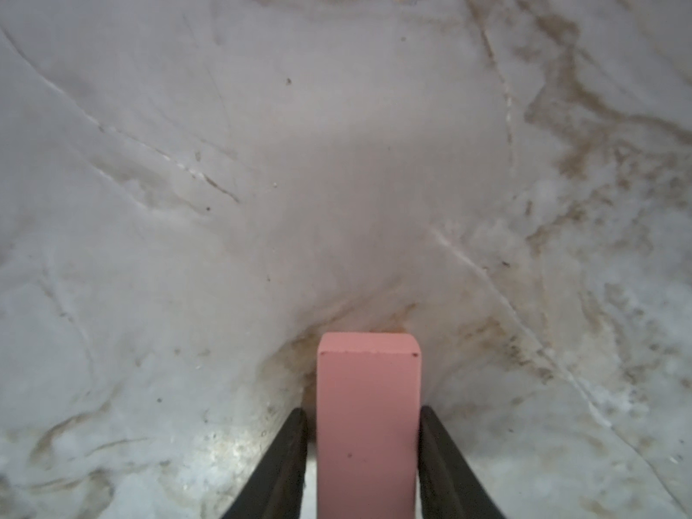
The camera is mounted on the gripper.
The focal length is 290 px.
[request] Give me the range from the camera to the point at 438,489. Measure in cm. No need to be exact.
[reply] Maybe 7 centimetres.
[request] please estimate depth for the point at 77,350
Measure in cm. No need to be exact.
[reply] About 10 centimetres from the camera.
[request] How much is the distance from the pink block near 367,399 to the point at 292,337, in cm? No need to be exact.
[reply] Estimated: 3 centimetres.
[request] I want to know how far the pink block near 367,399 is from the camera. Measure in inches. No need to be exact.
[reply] Looks like 3 inches.
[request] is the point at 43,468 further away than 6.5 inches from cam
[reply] no
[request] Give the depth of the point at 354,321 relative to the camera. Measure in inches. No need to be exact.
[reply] About 4 inches from the camera.
